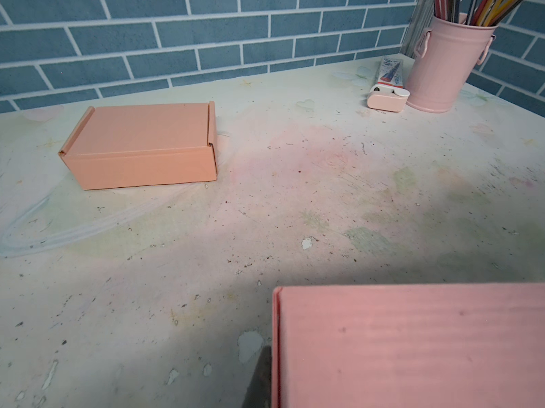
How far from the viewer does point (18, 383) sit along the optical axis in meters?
0.151

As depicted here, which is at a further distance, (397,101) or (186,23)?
(186,23)

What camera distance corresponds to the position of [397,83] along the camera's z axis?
0.468 m

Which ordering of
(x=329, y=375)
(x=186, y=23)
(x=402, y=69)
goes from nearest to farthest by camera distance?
(x=329, y=375) < (x=186, y=23) < (x=402, y=69)

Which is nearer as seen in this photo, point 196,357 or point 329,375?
point 329,375

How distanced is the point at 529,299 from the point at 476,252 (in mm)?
194

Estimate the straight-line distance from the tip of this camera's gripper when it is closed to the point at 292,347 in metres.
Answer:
0.032

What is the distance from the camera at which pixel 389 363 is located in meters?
0.060

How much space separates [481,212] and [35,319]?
0.447m

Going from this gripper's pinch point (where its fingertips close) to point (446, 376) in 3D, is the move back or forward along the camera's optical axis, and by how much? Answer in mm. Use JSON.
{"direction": "back", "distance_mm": 32}

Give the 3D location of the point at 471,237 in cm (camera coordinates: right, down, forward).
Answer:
(21.4, 3.4, 23.7)

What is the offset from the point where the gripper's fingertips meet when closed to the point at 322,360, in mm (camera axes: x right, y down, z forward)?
(12, -17, -28)

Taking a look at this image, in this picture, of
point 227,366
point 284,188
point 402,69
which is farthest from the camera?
point 402,69

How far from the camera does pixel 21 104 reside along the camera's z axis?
0.418 metres

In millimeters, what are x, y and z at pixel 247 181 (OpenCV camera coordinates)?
(-31, -24, 289)

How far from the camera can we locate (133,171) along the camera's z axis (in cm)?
26.5

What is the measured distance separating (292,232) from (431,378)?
182 millimetres

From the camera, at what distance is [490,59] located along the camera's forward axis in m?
0.536

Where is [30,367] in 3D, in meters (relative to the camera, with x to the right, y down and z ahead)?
(-0.169, 0.107, 0.157)

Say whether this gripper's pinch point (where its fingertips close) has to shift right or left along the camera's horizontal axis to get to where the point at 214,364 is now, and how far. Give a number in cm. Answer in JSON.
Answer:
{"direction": "left", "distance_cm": 4.3}

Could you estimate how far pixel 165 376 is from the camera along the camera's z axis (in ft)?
0.503

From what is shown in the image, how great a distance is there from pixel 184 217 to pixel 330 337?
21.5 cm

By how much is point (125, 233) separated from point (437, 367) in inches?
10.25

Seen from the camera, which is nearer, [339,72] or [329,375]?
[329,375]

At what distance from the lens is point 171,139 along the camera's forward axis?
26.8 centimetres

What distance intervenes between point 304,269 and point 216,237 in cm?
9.2

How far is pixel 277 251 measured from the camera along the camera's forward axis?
0.222 m
